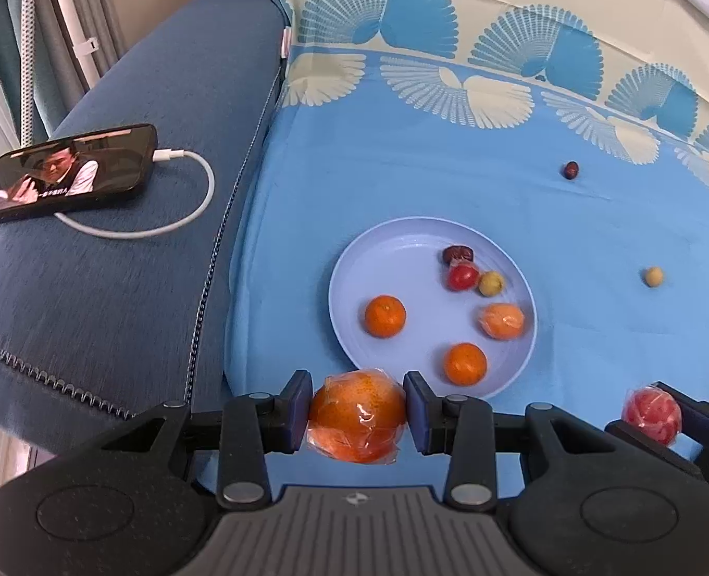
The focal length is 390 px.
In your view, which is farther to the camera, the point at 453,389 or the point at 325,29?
the point at 325,29

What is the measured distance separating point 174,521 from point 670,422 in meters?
0.190

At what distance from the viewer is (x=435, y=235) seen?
0.396 m

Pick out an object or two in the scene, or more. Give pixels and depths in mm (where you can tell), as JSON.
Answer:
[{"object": "blue sheet", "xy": [632, 345], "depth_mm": 350}, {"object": "white charging cable", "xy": [212, 184]}, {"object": "dark date", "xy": [572, 170], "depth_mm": 470}, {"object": "small yellow fruit", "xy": [652, 277], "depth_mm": 385}, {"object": "pale blue plate", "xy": [371, 261], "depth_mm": 378}, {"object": "phone", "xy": [64, 175], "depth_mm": 209}]

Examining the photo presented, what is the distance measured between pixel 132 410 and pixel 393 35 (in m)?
0.625

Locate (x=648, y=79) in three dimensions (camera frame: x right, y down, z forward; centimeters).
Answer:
(58.0, -41.2, 51.5)

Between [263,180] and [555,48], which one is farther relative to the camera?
[555,48]

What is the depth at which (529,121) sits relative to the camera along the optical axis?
1.786ft

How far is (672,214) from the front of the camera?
46.6 centimetres

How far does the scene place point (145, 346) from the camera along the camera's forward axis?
223 mm

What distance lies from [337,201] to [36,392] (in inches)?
13.93

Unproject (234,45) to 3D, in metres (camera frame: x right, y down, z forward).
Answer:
(-0.148, -0.296, 0.389)

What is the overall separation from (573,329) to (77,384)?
1.403 ft

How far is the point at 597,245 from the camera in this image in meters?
0.422

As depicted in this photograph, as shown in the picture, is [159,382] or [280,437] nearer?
[280,437]

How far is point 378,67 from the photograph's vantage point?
0.570 meters

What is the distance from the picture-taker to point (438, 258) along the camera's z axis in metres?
0.388

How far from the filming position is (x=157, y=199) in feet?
0.800
